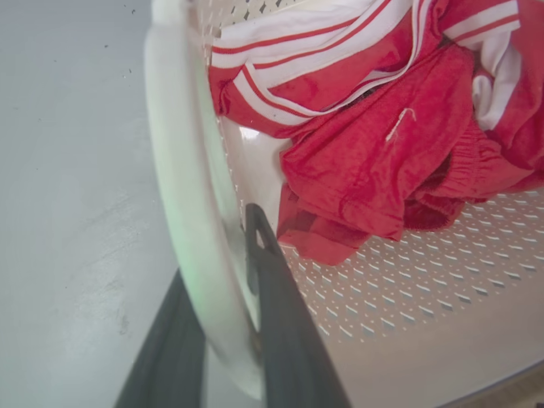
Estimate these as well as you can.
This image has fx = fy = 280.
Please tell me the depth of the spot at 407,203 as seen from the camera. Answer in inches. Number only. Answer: 9.7
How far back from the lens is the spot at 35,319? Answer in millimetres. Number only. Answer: 228
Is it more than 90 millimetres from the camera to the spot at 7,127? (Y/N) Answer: Y.
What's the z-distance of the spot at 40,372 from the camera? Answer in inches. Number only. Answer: 9.3
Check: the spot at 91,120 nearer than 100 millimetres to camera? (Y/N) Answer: N.
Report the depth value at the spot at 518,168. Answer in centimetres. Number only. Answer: 20.2
